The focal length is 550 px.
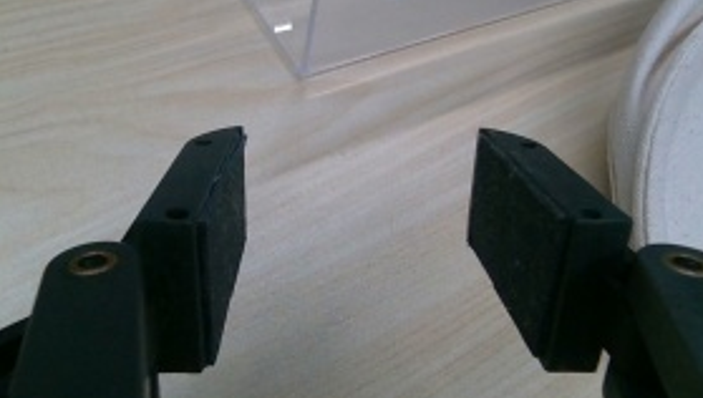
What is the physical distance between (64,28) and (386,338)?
0.14 metres

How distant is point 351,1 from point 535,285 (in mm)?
107

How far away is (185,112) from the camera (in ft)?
0.55

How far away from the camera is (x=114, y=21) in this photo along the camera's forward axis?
18.2cm

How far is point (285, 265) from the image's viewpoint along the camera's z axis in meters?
0.15

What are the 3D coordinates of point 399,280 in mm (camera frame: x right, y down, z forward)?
(13, 22, 151)

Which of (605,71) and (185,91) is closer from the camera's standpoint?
(185,91)

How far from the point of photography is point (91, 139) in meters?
0.16

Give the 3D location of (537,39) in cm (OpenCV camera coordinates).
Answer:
(7.4, -6.4, 21.8)

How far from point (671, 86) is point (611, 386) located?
4.62 inches

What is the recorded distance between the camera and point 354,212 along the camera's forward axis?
0.524ft

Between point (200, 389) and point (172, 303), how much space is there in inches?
2.25

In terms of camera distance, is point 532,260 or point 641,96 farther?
point 641,96

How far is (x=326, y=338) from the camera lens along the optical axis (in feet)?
0.46

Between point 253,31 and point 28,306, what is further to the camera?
point 253,31

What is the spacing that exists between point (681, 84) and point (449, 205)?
0.08 metres

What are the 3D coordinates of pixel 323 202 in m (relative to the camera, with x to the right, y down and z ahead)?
(-0.008, 0.001, 0.160)

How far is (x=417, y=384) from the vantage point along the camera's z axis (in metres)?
0.14

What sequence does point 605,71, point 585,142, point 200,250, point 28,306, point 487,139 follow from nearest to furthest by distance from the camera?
1. point 200,250
2. point 487,139
3. point 28,306
4. point 585,142
5. point 605,71

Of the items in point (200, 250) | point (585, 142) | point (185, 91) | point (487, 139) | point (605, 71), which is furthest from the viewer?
point (605, 71)

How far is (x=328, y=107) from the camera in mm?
180

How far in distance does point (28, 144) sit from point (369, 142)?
10.1 centimetres

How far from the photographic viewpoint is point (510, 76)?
20.3 cm
